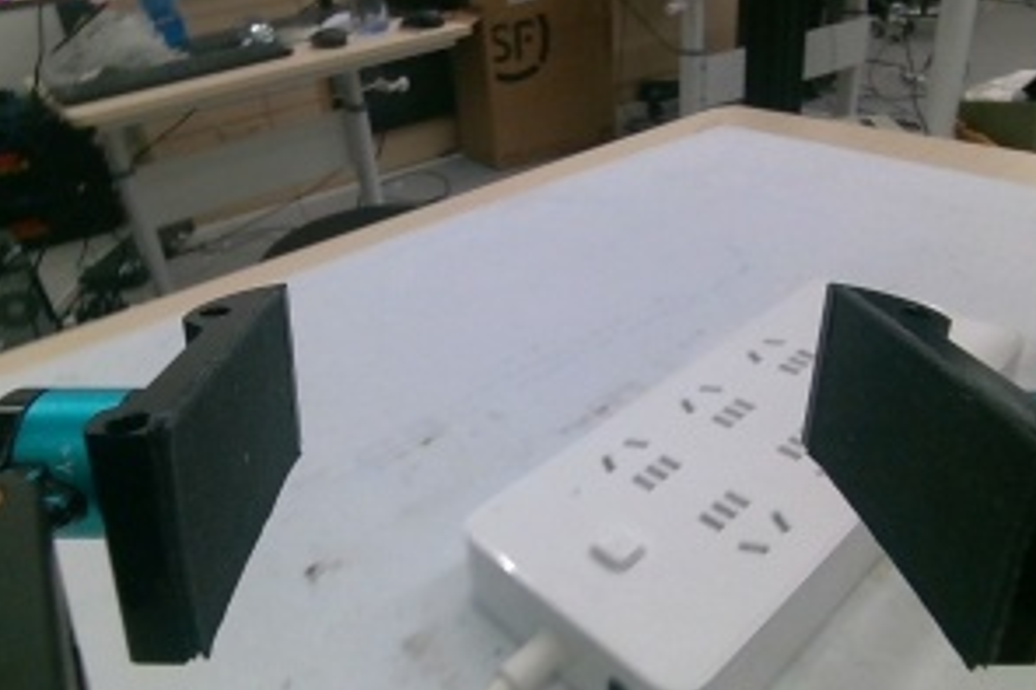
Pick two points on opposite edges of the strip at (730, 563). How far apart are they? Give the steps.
True span ≈ 9.3 cm
Opposite edges: (626, 411), (794, 657)
Apparent span = √((794 − 626)² + (657 − 411)²) = 298 px
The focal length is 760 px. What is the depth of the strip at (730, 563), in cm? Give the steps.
Depth = focal length × true span / apparent span = 760 × 9.3 / 298 = 23.7 cm
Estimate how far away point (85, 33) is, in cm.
148.0
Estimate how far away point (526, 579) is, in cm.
21.1
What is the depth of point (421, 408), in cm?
34.0
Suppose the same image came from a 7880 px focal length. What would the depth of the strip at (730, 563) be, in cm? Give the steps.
Depth = focal length × true span / apparent span = 7880 × 9.3 / 298 = 245.9 cm
